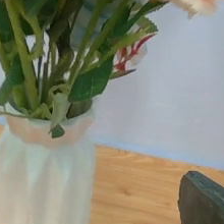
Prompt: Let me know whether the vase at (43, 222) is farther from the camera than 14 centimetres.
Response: yes

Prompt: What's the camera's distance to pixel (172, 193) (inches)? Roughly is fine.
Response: 24 inches

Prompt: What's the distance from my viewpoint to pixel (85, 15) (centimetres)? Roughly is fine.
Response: 23 centimetres

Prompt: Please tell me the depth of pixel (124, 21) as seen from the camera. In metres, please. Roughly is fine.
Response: 0.22 metres

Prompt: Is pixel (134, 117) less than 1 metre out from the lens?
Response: yes

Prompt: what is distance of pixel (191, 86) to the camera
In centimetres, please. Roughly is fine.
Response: 60 centimetres

